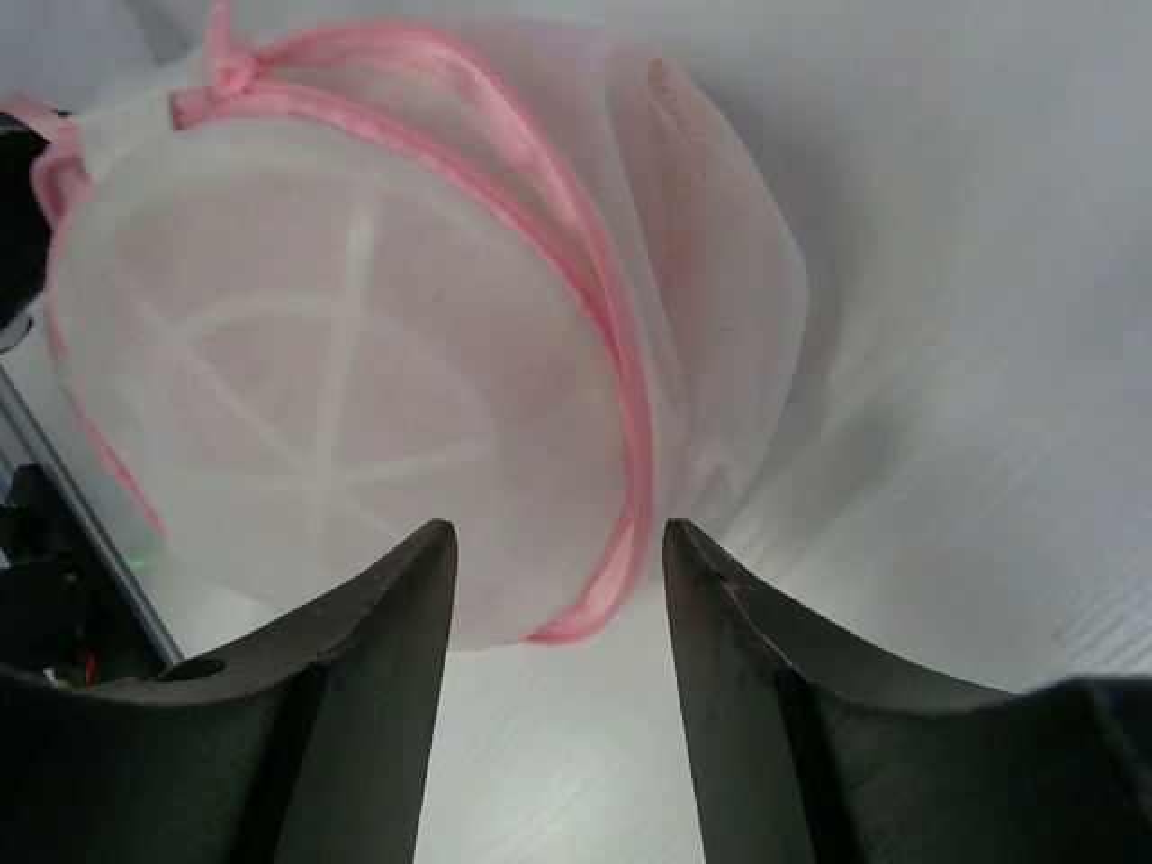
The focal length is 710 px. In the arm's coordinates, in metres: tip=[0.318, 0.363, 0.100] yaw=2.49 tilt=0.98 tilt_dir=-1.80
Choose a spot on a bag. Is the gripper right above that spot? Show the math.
Bag: at (389, 274)
Where the gripper would land: (629, 517)
Gap right in the image ≈ -0.031 m
Gap up in the image ≈ 0.054 m
Image right, in the arm's axes = (cos(yaw), sin(yaw)) = (cos(2.49), sin(2.49)) = (-0.795, 0.606)
Image up, in the arm's axes = (-sin(yaw), cos(yaw)) = (-0.606, -0.795)
Move = gap right × image right + gap up × image up = -0.031 × (-0.795, 0.606) + 0.054 × (-0.606, -0.795) = (-0.008, -0.062) m
Goal = tip + move = (0.318, 0.363) + (-0.008, -0.062) = (0.310, 0.301) m
Length of the move = √((-0.008)² + (-0.062)²) = 0.063 m
Lined up (within 0.02 m)? 0.063 ≥ 0.02, so no
